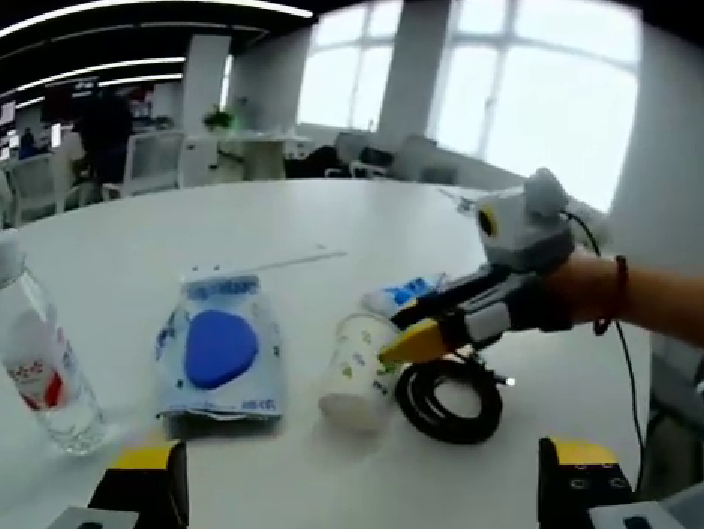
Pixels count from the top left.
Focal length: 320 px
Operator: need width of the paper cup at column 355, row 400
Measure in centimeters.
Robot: approximately 5.4 centimeters
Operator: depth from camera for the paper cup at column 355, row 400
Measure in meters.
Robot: approximately 0.226 meters
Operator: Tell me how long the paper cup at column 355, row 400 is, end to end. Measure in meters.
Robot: approximately 0.099 meters
